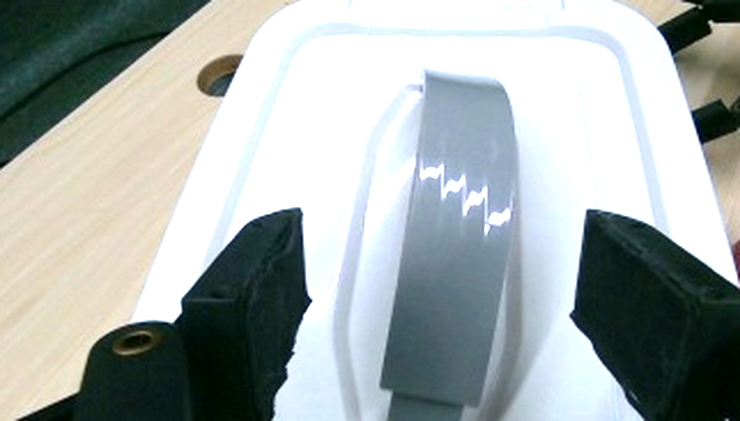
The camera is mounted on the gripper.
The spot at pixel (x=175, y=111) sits 0.395 metres from the camera.
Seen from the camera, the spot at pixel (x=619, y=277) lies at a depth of 0.084 metres.
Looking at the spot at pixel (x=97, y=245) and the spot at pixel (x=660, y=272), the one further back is the spot at pixel (x=97, y=245).
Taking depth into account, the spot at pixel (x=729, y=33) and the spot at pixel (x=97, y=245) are 0.486 metres apart.
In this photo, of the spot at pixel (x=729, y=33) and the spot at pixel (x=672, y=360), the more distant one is the spot at pixel (x=729, y=33).
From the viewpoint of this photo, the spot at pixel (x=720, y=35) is 0.372 metres away.
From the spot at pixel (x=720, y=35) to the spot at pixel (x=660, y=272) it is 0.403 metres.
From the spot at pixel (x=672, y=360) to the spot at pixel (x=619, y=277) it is 0.018 metres.
